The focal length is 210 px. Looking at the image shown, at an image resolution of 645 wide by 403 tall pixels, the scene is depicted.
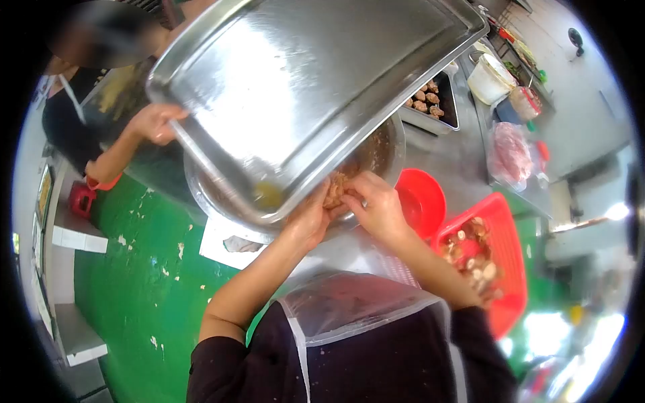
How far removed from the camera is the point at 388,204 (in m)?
0.278

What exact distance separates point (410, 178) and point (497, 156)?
1.636 feet

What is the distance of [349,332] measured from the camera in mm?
195

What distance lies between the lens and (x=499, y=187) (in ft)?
2.272

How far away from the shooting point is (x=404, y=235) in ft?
0.962

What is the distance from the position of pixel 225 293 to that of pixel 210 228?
32.9 centimetres

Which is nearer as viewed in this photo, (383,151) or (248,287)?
(248,287)

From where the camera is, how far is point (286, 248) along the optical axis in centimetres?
28.7

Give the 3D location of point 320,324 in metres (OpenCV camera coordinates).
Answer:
(-0.009, 0.131, 0.212)

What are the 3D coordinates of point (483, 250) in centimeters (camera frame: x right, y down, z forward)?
(58.3, 15.1, 59.7)

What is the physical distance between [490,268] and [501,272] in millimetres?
58

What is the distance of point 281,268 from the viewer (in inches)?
11.64

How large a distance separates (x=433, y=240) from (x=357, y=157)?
31.7 cm

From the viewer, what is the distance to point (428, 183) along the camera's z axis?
53.9 cm

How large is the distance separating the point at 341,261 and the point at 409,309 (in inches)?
14.45

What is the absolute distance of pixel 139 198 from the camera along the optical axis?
4.088 ft

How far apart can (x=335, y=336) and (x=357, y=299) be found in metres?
0.065

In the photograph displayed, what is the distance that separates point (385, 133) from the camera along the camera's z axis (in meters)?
0.486

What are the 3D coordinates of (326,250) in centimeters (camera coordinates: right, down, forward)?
(-0.5, 11.2, 57.2)
